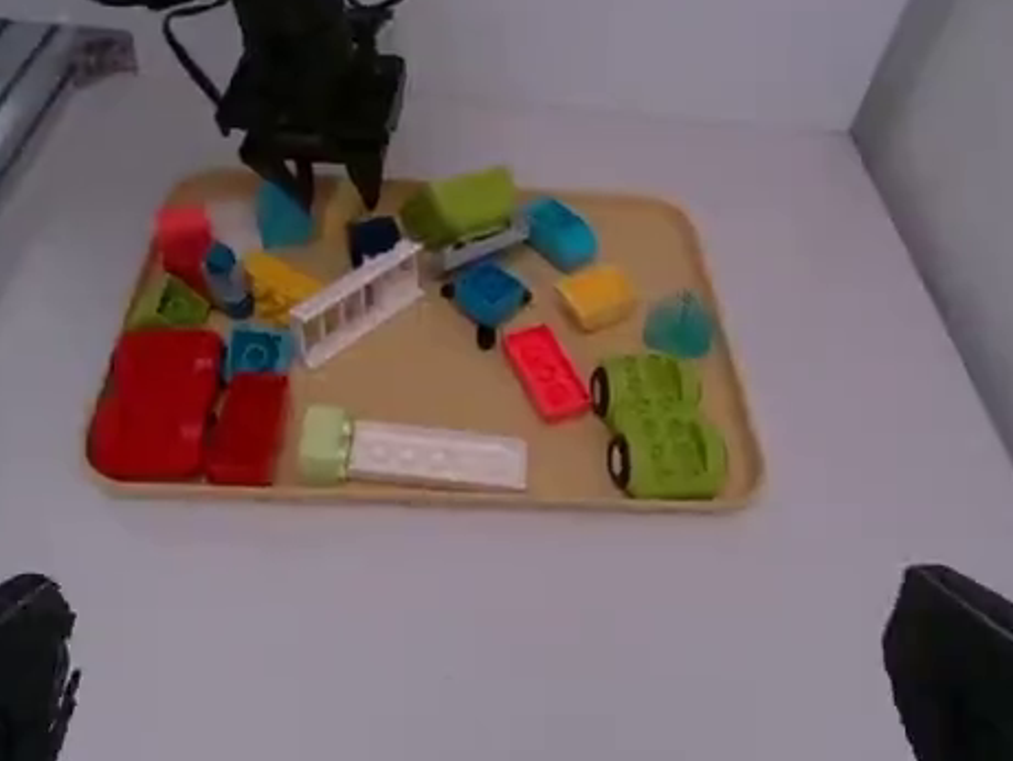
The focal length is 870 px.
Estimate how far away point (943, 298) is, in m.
0.645
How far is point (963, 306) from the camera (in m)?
0.621
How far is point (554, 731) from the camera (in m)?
0.389
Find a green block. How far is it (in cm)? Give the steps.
Position in the image: (326, 440)
Opposite edges: (325, 405), (325, 484)
Apparent span = 484 - 405 = 79 px
Physical span ≈ 4.1 cm
Distance from the camera = focal length × physical span / apparent span = 870 × 4.1 / 79 = 45.2 cm
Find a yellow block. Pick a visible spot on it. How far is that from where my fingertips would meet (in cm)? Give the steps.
Where the fingertips would meet: at (483, 619), depth ≈ 9.5 cm
Yellow block: at (598, 298), depth ≈ 55.7 cm
Ahead = object depth - fingertip depth = 55.7 - 9.5 = 46.2 cm
Right of the fingertips ≈ 7.7 cm
Down from the fingertips ≈ -3.8 cm
Total distance = √(ahead² + right² + down²) = √(46.2² + 7.7² + (-3.8)²) = 47.0 cm
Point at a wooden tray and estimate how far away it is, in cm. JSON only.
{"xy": [418, 370], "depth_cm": 52.5}
